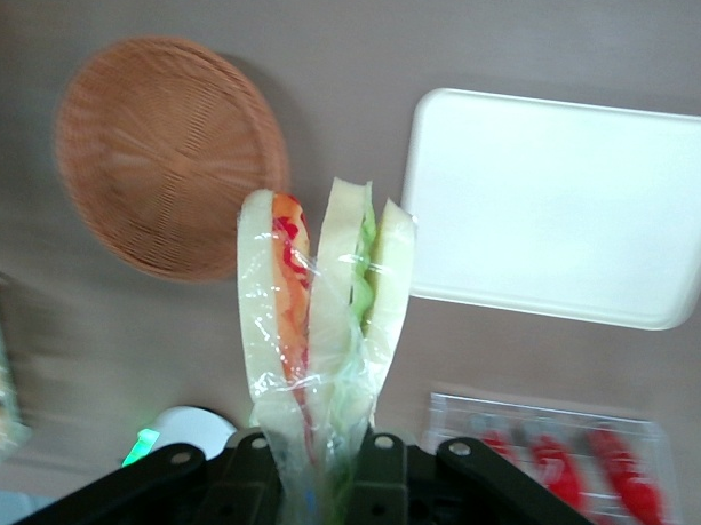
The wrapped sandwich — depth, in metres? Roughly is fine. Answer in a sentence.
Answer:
It's 0.14 metres away.
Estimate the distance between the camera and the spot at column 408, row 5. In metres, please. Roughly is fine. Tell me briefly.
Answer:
Depth: 0.50 metres.
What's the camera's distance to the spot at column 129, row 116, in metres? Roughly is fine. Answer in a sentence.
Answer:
It's roughly 0.57 metres from the lens.
